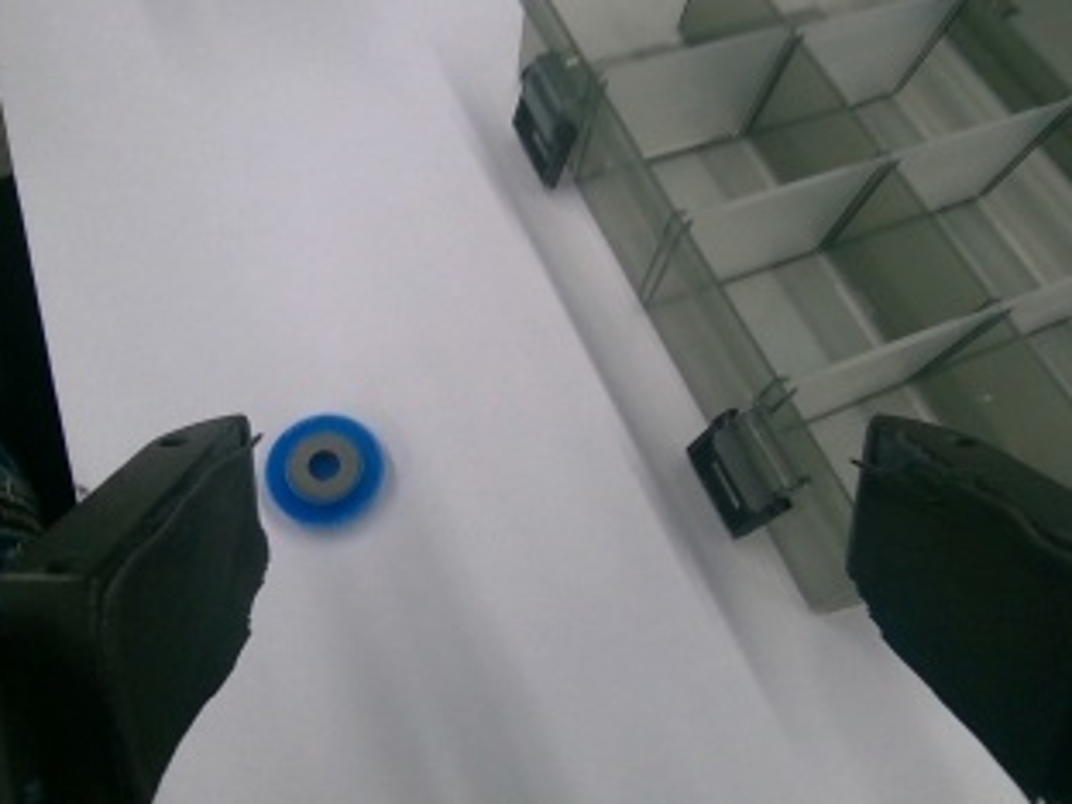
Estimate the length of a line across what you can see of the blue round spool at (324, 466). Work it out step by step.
Real span ≈ 2.7 cm
Edge pixels: (324, 417), (324, 523)
Span in the image = 523 - 417 = 106 px
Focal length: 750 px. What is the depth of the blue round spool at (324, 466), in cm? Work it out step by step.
Depth = focal length × real span / span in the image = 750 × 2.7 / 106 = 19.1 cm
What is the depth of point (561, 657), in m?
0.178
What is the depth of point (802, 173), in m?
0.227
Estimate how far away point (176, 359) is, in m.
0.202
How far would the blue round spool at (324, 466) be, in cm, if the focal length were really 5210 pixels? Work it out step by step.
Depth = focal length × real span / span in the image = 5210 × 2.7 / 106 = 132.7 cm
